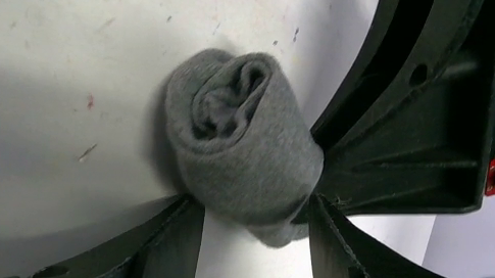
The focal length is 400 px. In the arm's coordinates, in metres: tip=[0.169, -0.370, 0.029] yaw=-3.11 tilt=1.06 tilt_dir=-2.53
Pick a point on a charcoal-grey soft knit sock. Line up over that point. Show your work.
Charcoal-grey soft knit sock: pixel (248, 155)
Going straight down, the gripper lands at: (253, 201)
Error right in the picture ~ -0.013 m
Error up in the picture ~ 0.024 m
Picture right, in the arm's axes = (cos(yaw), sin(yaw)) = (cos(-3.11), sin(-3.11)) = (-1.000, -0.032)
Picture up, in the arm's axes = (-sin(yaw), cos(yaw)) = (0.032, -1.000)
Move = error right * picture right + error up * picture up = -0.013 * (-1.000, -0.032) + 0.024 * (0.032, -1.000) = (0.014, -0.024) m
Target = tip + move = (0.169, -0.370) + (0.014, -0.024) = (0.183, -0.394) m
Length of the move = sqrt(0.014**2 + (-0.024)**2) = 0.028 m
Already lined up (within 0.02 m)? 0.028 >= 0.02, so no
